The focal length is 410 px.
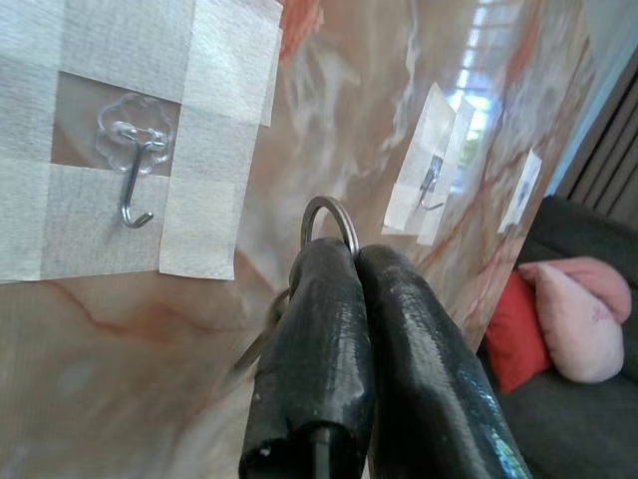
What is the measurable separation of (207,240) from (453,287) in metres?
0.318

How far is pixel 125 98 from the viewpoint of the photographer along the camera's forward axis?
0.103 meters

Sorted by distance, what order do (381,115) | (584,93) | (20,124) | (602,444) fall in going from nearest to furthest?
1. (20,124)
2. (381,115)
3. (584,93)
4. (602,444)

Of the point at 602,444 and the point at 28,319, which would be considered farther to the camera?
the point at 602,444

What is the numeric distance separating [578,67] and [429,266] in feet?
1.057

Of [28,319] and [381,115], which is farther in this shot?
[381,115]

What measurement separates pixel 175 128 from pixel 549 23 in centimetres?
34.6

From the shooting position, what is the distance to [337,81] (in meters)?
0.163

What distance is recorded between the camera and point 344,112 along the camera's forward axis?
17.4 cm

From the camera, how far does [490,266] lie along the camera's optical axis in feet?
1.616

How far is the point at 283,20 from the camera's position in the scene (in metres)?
0.131

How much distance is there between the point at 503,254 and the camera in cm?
51.9

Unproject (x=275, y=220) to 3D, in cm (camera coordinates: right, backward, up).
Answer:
(-1.7, -16.5, 0.6)

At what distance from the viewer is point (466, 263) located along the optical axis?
406mm

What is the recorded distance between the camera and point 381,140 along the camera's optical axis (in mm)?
205

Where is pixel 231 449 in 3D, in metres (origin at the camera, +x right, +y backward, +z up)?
(-0.044, -0.209, -0.112)

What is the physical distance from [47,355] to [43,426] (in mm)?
25

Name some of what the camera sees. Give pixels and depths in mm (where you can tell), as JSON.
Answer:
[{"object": "key ring", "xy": [331, 222]}, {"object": "taped wall hook", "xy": [137, 177], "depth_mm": 114}]
